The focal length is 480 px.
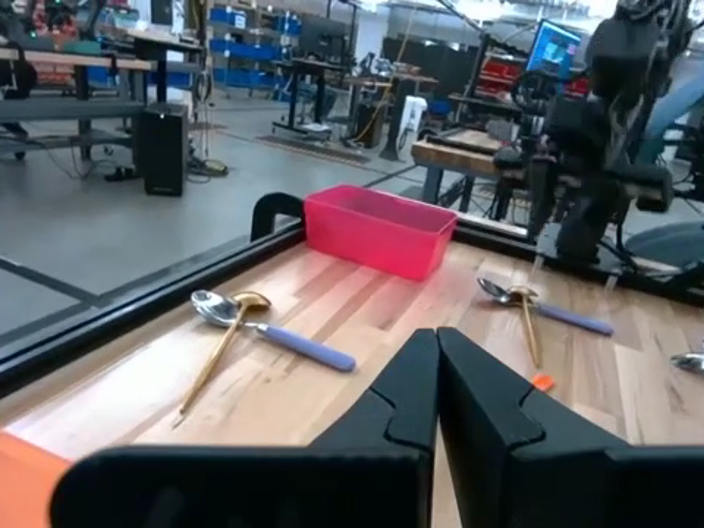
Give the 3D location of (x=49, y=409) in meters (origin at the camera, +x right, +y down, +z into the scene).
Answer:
(-0.194, 0.094, 0.323)

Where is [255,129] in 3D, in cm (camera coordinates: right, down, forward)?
(-111.1, -157.6, 572.3)

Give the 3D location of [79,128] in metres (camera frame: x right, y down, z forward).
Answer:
(-2.117, -1.062, 3.918)

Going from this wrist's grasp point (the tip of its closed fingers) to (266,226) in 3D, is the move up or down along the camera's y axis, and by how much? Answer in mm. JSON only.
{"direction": "up", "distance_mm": 75}

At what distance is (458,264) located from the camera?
2.187 ft

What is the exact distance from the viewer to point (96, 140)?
3859mm

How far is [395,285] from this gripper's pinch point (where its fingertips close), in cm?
46.9

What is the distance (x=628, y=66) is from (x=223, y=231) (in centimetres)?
292.0

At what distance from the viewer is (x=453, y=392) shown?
8.3 centimetres

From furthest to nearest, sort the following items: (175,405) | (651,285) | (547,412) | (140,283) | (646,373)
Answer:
(140,283) → (651,285) → (646,373) → (175,405) → (547,412)

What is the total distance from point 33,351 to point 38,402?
0.04m

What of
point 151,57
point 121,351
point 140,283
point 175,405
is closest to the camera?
point 175,405

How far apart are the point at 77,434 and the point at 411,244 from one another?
1.268ft

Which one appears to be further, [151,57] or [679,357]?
[151,57]

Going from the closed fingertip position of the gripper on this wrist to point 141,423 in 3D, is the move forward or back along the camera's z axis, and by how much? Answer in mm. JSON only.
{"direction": "forward", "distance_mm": 213}

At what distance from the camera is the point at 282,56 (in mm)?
5481

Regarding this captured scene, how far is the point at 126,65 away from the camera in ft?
10.97

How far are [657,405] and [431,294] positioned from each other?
0.26 m

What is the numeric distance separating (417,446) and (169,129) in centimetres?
380.7

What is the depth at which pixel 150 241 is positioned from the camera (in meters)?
2.83

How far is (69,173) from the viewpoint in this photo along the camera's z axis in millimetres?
3780

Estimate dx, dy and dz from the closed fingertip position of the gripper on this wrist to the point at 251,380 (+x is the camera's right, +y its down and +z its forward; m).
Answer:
(-0.097, 0.070, 0.267)

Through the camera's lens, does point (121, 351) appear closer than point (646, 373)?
Yes

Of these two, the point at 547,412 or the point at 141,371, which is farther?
the point at 141,371

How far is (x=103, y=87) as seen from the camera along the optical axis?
3808mm

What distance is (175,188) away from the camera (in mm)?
3651

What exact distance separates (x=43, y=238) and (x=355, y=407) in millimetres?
3110
